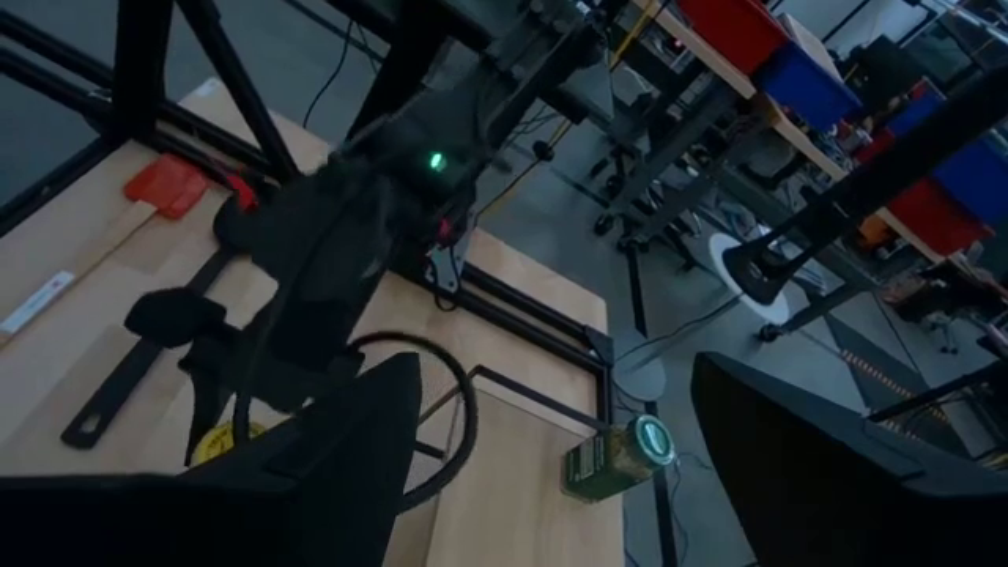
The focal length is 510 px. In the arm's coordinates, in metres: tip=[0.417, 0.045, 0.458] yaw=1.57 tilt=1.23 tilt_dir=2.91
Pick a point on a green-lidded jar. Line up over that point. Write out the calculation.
Green-lidded jar: at (615, 462)
Spot straight below the gripper: below the image
Gap right in the image ≈ 0.242 m
Gap up in the image ≈ 0.146 m
Image right, in the arm's axes = (cos(yaw), sin(yaw)) = (cos(1.57), sin(1.57)) = (0.001, 1.000)
Image up, in the arm's axes = (-sin(yaw), cos(yaw)) = (-1.000, 0.001)
Move = gap right · image right + gap up · image up = 0.242 · (0.001, 1.000) + 0.146 · (-1.000, 0.001) = (-0.146, 0.242) m
New position = tip + move = (0.417, 0.045) + (-0.146, 0.242) = (0.271, 0.287) m
Length of the move = √((-0.146)² + 0.242²) = 0.283 m
Lined up to begin with (within 0.02 m)? 0.283 ≥ 0.02, so no
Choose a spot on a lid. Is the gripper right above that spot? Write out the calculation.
Lid: at (652, 433)
Spot straight below the gripper: below the image
Gap right in the image ≈ 0.258 m
Gap up in the image ≈ 0.161 m
Image right, in the arm's axes = (cos(yaw), sin(yaw)) = (cos(1.57), sin(1.57)) = (0.001, 1.000)
Image up, in the arm's axes = (-sin(yaw), cos(yaw)) = (-1.000, 0.001)
Move = gap right · image right + gap up · image up = 0.258 · (0.001, 1.000) + 0.161 · (-1.000, 0.001) = (-0.161, 0.258) m
New position = tip + move = (0.417, 0.045) + (-0.161, 0.258) = (0.256, 0.303) m
Length of the move = √((-0.161)² + 0.258²) = 0.304 m
Lined up (within 0.02 m)? 0.304 ≥ 0.02, so no
